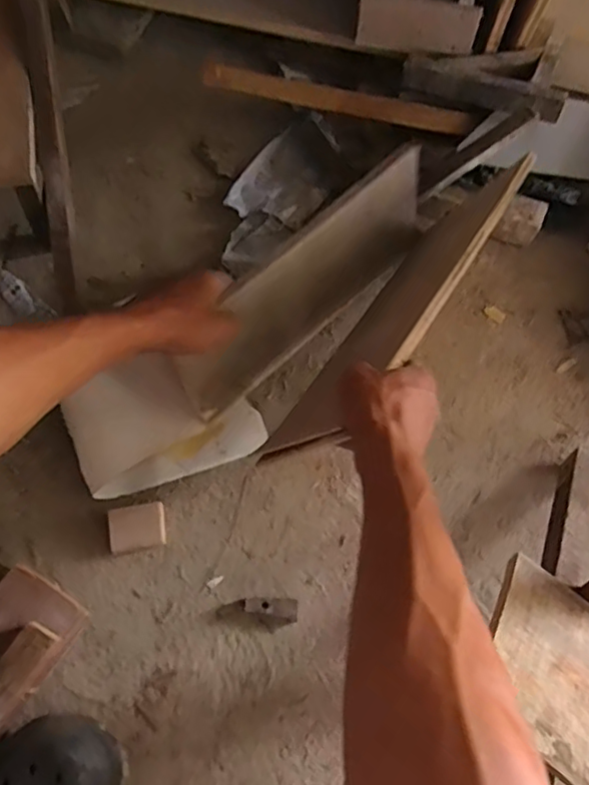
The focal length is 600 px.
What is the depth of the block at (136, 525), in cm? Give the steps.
Endpoints: (108, 533), (165, 522)
True size ≈ 5.8 cm
Apparent size = √((165 - 108)² + (533 - 522)²) = 58 px
Depth = focal length · true size / apparent size = 600 · 5.8 / 58 = 60.0 cm
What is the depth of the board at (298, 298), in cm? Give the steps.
Endpoints: (183, 388), (417, 183)
True size ≈ 33.5 cm
Apparent size = √((417 - 183)² + (388 - 183)²) = 311 px
Depth = focal length · true size / apparent size = 600 · 33.5 / 311 = 64.6 cm
